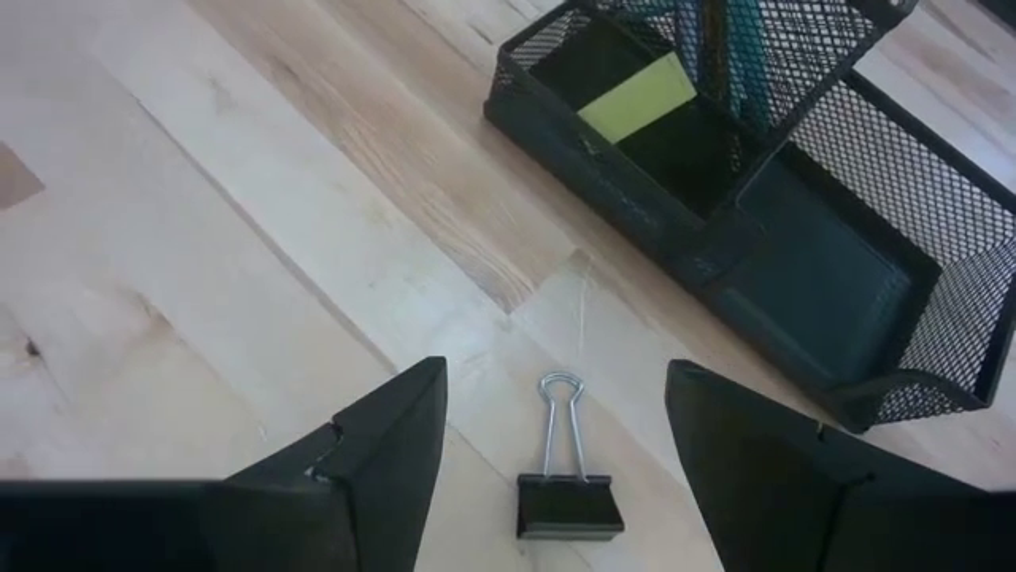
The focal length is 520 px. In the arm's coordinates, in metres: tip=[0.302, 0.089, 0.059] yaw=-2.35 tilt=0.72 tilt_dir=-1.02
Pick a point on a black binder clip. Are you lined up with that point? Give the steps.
Black binder clip: pixel (567, 490)
Going straight down, the gripper lands at: (493, 414)
Gap right in the image ~ 0.025 m
Gap up in the image ~ -0.026 m
Image right, in the arm's axes = (cos(yaw), sin(yaw)) = (cos(-2.35), sin(-2.35)) = (-0.703, -0.711)
Image up, in the arm's axes = (-sin(yaw), cos(yaw)) = (0.711, -0.703)
Move = gap right * image right + gap up * image up = 0.025 * (-0.703, -0.711) + (-0.026) * (0.711, -0.703) = (-0.036, 0.001) m
New position = tip + move = (0.302, 0.089) + (-0.036, 0.001) = (0.266, 0.090) m
Length of the move = sqrt((-0.036)**2 + 0.001**2) = 0.036 m
Lined up (within 0.02 m)? 0.036 >= 0.02, so no
